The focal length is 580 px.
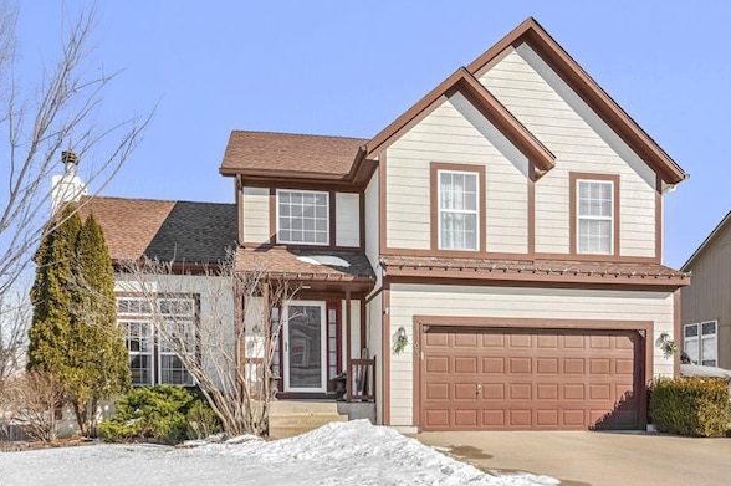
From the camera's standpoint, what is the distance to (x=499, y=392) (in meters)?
11.8

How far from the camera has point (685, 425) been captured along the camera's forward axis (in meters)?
11.2

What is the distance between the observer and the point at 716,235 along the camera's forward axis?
1930 cm

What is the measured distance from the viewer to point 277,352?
13.1 m

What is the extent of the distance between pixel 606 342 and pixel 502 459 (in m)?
4.87

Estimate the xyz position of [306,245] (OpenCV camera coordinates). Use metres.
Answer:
(-1.39, 0.06, 13.54)

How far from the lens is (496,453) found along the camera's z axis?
9.22 meters

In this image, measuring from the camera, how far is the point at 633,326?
40.5 feet

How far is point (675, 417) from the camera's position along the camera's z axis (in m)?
11.4

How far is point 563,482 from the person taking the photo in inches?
282

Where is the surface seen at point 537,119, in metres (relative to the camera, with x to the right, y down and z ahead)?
(4.02, -2.87, 13.50)

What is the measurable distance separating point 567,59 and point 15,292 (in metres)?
15.0

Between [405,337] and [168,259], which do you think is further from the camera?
[168,259]

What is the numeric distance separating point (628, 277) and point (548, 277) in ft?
5.84

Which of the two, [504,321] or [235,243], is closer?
[504,321]

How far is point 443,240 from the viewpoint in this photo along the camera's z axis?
40.2 feet

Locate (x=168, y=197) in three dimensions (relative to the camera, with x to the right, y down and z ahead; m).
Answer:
(-5.63, -1.31, 16.46)

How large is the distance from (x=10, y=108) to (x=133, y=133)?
32.2 inches

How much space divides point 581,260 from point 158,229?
10.2m

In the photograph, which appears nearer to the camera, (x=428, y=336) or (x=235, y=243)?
(x=428, y=336)

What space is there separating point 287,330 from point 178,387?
2.62 m
